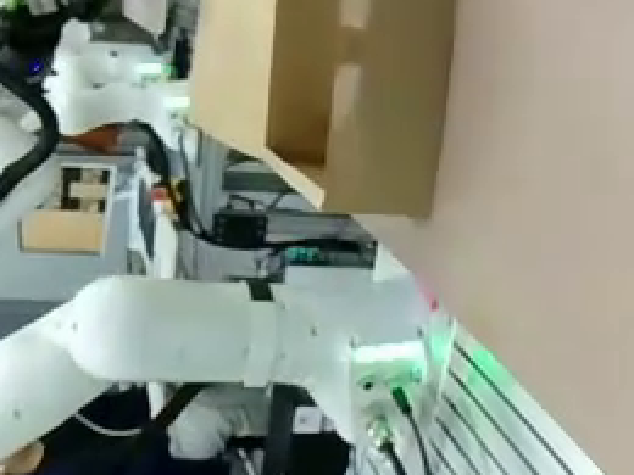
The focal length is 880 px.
please estimate depth for the spot at pixel (625, 281)
Report lengths in m. Format: JSON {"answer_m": 0.433}
how far away is the spot at pixel (518, 422) from the camera in this shot
Report lengths in m. Format: JSON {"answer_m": 0.776}
Can you tell me which is farther away, the spot at pixel (230, 105) or the spot at pixel (313, 437)? Format: JSON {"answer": "spot at pixel (313, 437)"}
What distance separates the spot at pixel (354, 176) from the camera (m)? Format: JSON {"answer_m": 0.633}
Which is further into the scene, the spot at pixel (8, 429) or the spot at pixel (393, 191)? Format: JSON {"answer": "spot at pixel (8, 429)"}
Quick check: how far is the spot at pixel (393, 191) from the spot at pixel (354, 176) (m)? Format: JSON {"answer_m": 0.033}
